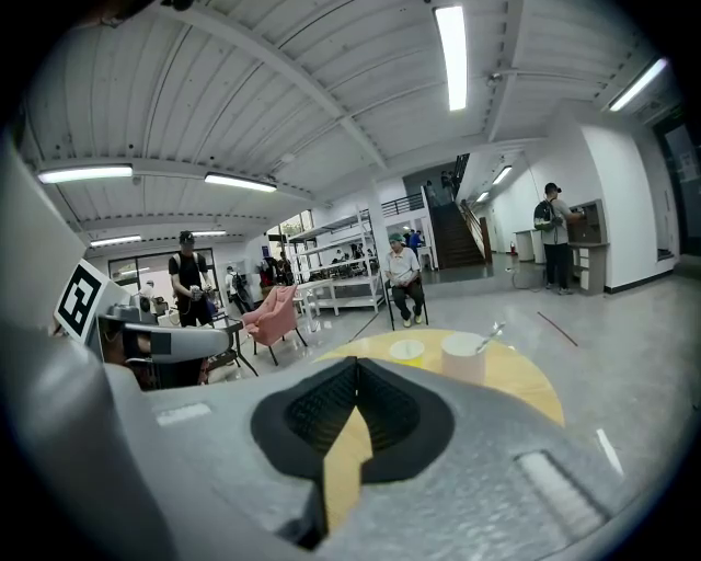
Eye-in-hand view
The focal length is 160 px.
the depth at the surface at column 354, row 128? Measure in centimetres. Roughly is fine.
184 centimetres.
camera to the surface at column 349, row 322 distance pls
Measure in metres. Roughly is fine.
2.88 metres.
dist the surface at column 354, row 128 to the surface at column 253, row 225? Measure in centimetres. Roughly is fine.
430 centimetres.
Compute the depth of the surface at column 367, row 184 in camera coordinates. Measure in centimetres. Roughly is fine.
335 centimetres.
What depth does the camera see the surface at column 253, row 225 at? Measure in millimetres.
4708 millimetres.
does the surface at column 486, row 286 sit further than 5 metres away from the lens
Nope.
